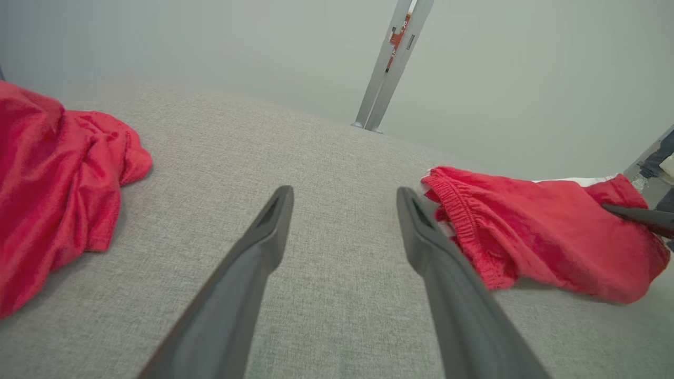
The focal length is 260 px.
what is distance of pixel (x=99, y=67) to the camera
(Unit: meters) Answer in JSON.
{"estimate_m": 0.654}
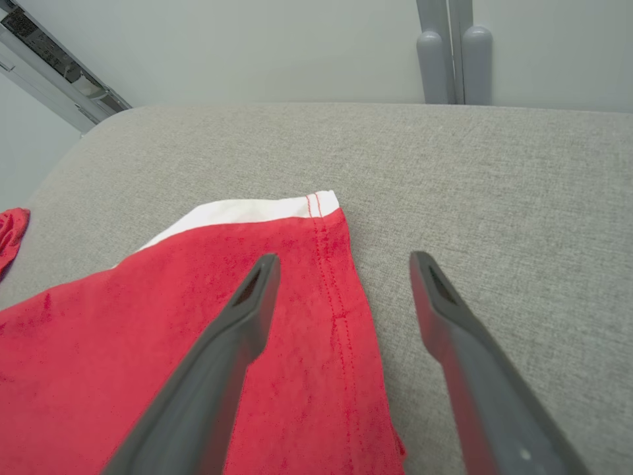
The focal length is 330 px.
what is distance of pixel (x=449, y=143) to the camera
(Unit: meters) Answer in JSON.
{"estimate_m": 0.206}
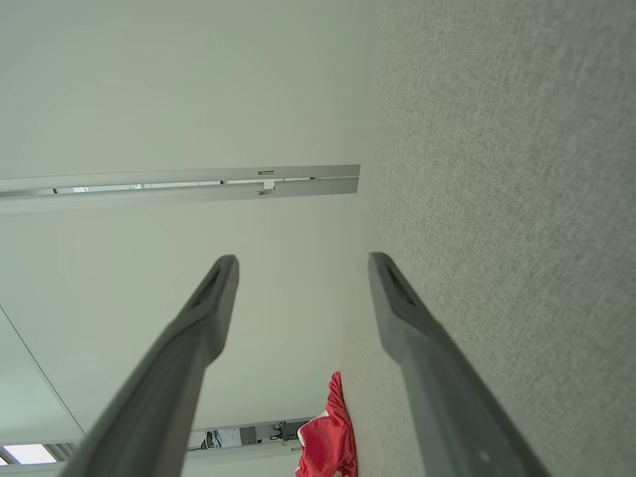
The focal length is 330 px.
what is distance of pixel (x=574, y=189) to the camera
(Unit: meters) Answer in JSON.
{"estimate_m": 0.131}
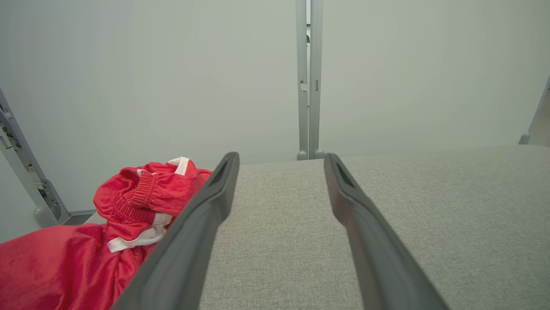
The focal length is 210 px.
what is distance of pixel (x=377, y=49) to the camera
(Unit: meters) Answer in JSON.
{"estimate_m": 0.689}
